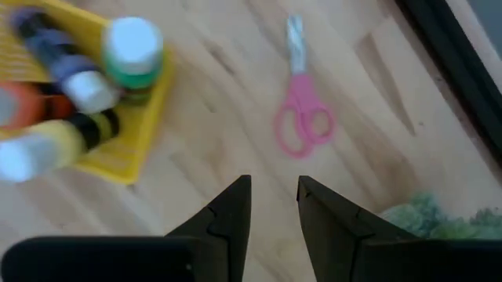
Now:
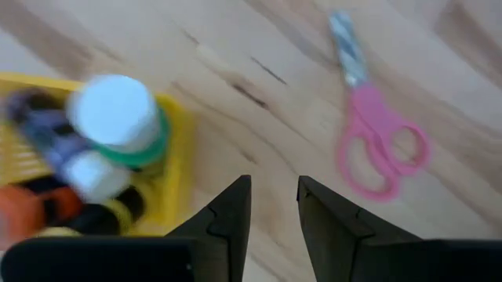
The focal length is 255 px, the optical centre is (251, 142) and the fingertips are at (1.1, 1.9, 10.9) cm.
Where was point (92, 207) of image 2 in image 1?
[81, 116]
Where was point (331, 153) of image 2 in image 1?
[271, 118]
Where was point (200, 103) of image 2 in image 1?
[183, 58]
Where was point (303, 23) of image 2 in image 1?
[270, 18]
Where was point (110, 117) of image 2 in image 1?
[134, 43]
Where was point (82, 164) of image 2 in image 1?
[82, 79]
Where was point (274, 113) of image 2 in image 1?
[237, 80]
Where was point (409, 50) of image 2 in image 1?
[335, 57]
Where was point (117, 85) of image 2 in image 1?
[142, 24]
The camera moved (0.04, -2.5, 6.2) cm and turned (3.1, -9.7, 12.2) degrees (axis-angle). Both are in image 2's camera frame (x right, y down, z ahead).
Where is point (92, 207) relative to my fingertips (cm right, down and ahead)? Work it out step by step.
Same point in image 1: (81, 116)
Lens distortion: small
Corrected for the turn = (81, 116) rotated by (-3.1, 9.7, -12.2) degrees = (137, 160)
Disparity in y = 160 − 207 = -47 px
Pixels from centre = 160 − 142 = 18 px
Depth = (focal length × move down − pixels from centre × move ahead) / disparity = (255 × (-2.5) − 18 × 6.2) / (-47) = (-637.5 − 111.6) / (-47) = -749.1 / (-47) = 15.9 cm
Right of the camera ≈ -10.0 cm
Down from the camera ≈ 4.2 cm
Offset = (right, down, depth) − fingertips = (-10.0, 4.2, 15.9) − (1.1, 1.9, 10.9) = (-11.1, 2.3, 5.0) cm
If I closed now, would that point be between the fingertips? no
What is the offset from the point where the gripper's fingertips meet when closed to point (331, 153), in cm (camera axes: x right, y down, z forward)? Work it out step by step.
Same point in image 1: (271, 118)
Lens distortion: small
Corrected for the turn = (271, 118) rotated by (-3.1, 9.7, -12.2) degrees = (311, 123)
Disparity in y = 123 − 153 = -30 px
Pixels from centre = 123 − 142 = -19 px
Depth = (focal length × move down − pixels from centre × move ahead) / disparity = (255 × (-2.5) − (-19) × 6.2) / (-30) = (-637.5 − (-117.8)) / (-30) = -519.7 / (-30) = 17.3 cm
Right of the camera = (x − centre x) × depth / focal length = (331 − 251) × 17.3 / 255 = 5.4 cm
Down from the camera = (y − centre y) × depth / focal length = (153 − 142) × 17.3 / 255 = 0.7 cm
Offset = (right, down, depth) − fingertips = (5.4, 0.7, 17.3) − (1.1, 1.9, 10.9) = (4.3, -1.2, 6.4) cm
If I closed now, would that point be between the fingertips? no
